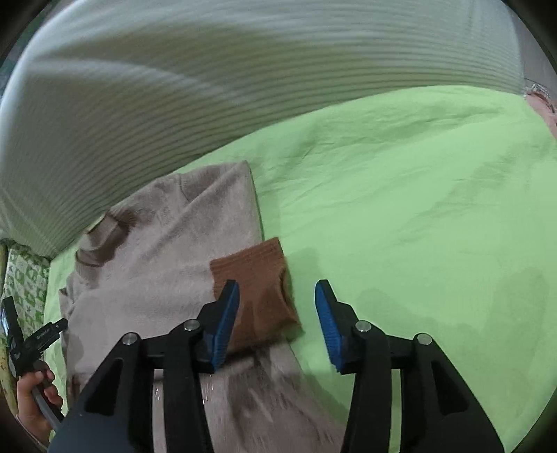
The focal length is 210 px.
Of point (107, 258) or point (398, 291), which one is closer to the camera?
point (398, 291)

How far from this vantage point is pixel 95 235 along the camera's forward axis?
22.0cm

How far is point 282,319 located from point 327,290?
0.04m

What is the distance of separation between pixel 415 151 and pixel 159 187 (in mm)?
286

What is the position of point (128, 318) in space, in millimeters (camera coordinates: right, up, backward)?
(-160, -93, -179)

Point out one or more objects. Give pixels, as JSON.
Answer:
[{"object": "large striped cushion", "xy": [209, 97]}]

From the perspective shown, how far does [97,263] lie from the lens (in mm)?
230

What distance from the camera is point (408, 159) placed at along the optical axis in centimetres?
17.0

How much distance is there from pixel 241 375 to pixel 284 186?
0.16 metres

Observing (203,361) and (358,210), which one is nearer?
(203,361)

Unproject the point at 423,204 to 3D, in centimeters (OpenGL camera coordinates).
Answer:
(12.6, 2.4, -15.1)

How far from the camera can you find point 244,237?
172 mm

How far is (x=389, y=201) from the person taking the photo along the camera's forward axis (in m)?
0.16

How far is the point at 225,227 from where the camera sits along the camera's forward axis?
0.601 feet

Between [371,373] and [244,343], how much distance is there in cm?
9.7

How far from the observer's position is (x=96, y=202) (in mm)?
249

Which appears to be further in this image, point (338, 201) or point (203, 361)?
point (338, 201)

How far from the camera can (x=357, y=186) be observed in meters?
0.17
